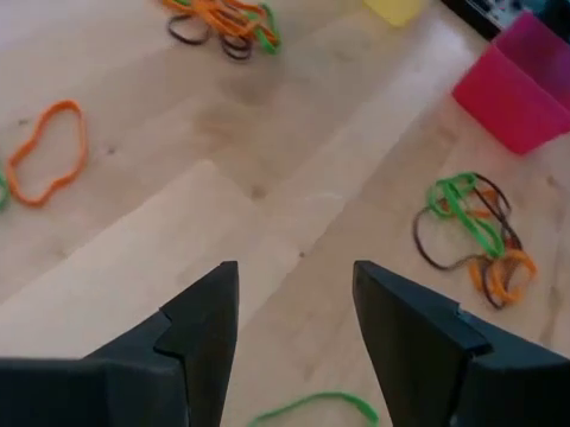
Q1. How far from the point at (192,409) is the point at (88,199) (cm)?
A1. 18.3 cm

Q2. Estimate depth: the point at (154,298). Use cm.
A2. 20.2 cm

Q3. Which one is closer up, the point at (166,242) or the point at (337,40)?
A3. the point at (166,242)

